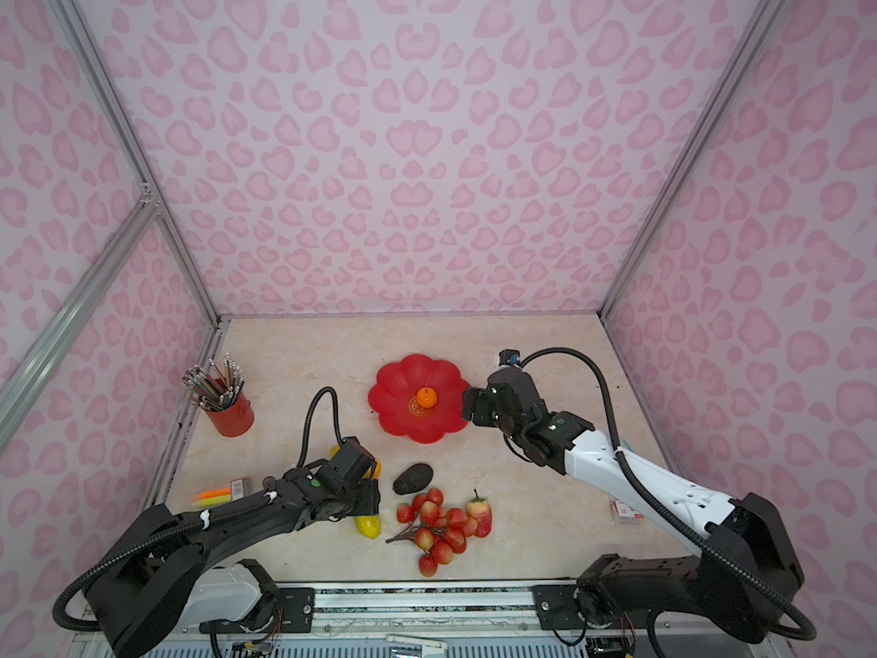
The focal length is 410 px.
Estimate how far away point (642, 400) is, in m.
1.09
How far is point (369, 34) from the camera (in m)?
0.76
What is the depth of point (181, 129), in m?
0.86
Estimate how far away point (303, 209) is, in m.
1.01
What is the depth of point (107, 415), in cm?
83.1
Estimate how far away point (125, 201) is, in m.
0.88
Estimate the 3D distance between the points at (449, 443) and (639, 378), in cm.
58.9
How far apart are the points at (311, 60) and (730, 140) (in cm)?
84.3
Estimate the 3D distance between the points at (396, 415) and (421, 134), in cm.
64.4
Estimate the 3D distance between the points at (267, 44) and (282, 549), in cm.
97.2
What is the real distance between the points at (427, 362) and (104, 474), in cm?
74.3
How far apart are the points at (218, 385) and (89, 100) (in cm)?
59.9
